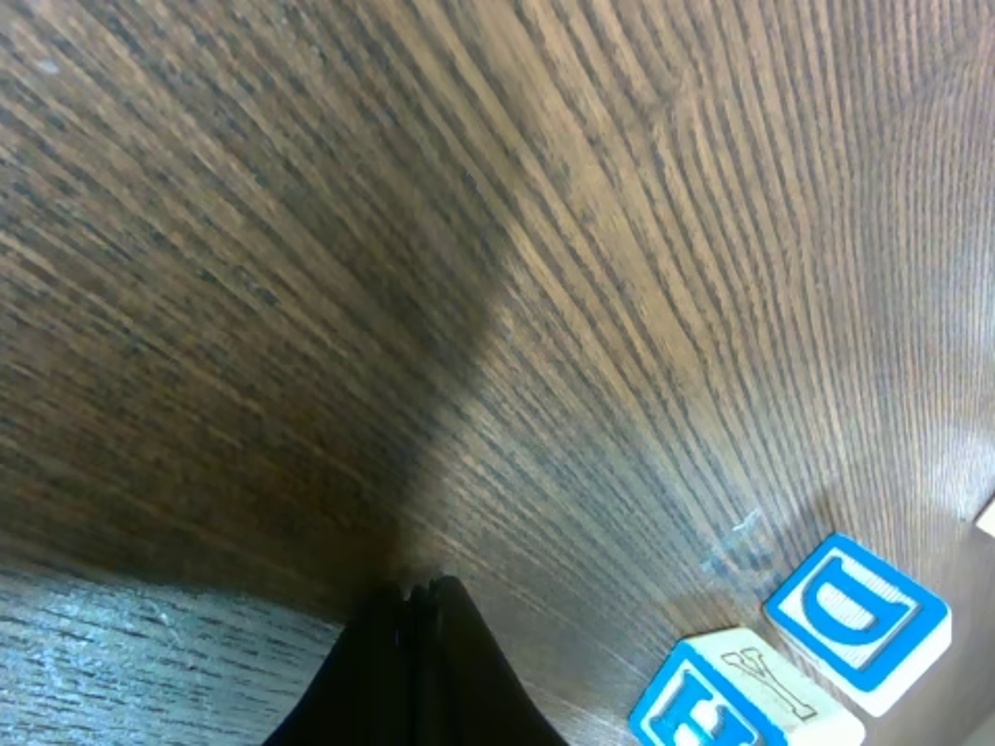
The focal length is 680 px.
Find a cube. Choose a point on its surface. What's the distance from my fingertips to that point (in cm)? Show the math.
Where the fingertips would meet: at (410, 613), depth ≈ 9.5 cm
Cube: at (867, 624), depth ≈ 16.3 cm
Ahead = object depth − fingertip depth = 16.3 − 9.5 = 6.8 cm
Right of the fingertips ≈ 11.1 cm
Down from the fingertips ≈ 2.8 cm
Straight-line distance = √(ahead² + right² + down²) = √(6.8² + 11.1² + 2.8²) = 13.3 cm
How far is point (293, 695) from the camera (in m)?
0.097
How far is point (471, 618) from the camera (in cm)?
7.9
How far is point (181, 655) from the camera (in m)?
0.083
